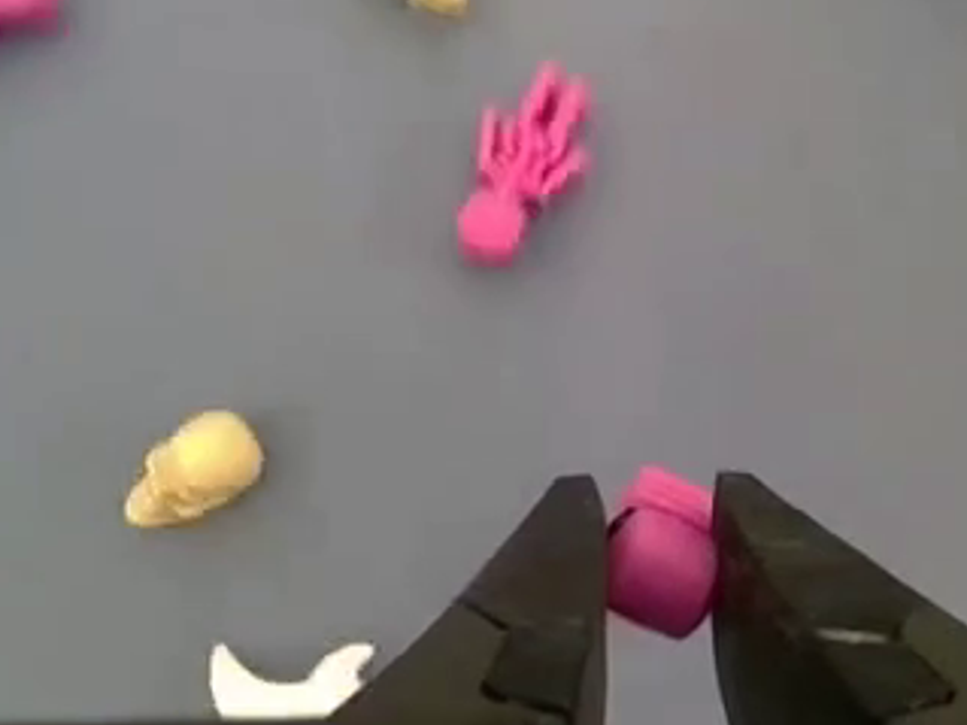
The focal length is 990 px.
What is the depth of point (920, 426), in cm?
17.5
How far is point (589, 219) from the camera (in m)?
0.176
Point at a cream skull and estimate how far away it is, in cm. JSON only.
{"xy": [192, 465], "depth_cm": 15.9}
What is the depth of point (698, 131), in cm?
17.8
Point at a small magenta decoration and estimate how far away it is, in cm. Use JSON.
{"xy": [656, 562], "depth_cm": 9.4}
